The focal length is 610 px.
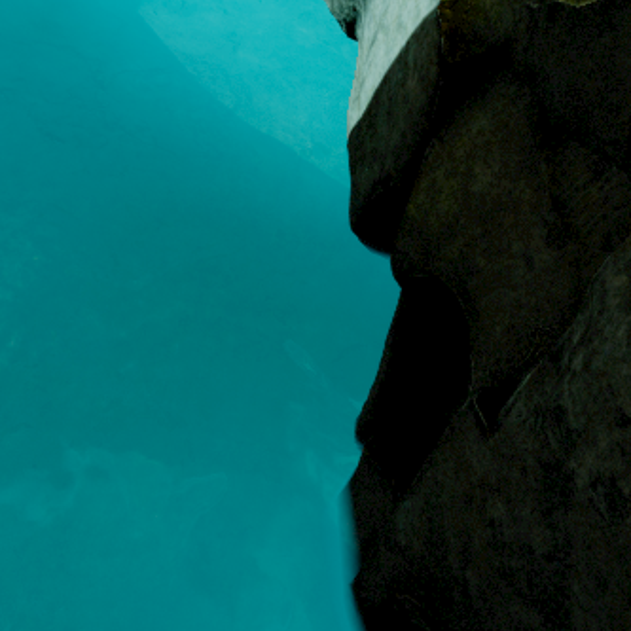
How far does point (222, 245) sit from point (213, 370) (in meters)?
1.35

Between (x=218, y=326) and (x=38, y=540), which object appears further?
(x=218, y=326)

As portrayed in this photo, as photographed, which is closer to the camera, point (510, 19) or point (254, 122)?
point (510, 19)

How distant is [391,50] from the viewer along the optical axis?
4.10 metres

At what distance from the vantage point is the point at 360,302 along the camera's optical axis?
5732mm

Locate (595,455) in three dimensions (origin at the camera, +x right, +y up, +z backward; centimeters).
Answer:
(75, -36, -177)

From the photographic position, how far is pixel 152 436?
4.61 m

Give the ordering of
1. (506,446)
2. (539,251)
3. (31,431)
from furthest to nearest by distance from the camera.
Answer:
(31,431) → (539,251) → (506,446)

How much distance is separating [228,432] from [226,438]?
0.05m

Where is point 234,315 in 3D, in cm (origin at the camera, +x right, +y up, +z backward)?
(-73, 3, -535)

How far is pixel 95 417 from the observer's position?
15.0 ft

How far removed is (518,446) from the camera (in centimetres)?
216

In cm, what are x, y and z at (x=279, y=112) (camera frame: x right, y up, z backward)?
(-45, 250, -711)

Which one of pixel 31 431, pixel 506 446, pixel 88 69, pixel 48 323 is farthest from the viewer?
pixel 88 69

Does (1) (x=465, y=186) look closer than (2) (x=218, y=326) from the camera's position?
Yes

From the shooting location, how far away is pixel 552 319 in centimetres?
232

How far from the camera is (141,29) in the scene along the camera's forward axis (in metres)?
7.48

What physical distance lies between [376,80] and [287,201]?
6.66 ft

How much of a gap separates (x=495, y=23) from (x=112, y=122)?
14.9 feet

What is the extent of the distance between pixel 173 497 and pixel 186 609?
2.25 feet

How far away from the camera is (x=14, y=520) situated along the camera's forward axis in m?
4.08

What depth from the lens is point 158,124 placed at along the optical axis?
6.43 metres

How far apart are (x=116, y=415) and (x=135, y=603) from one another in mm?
1258
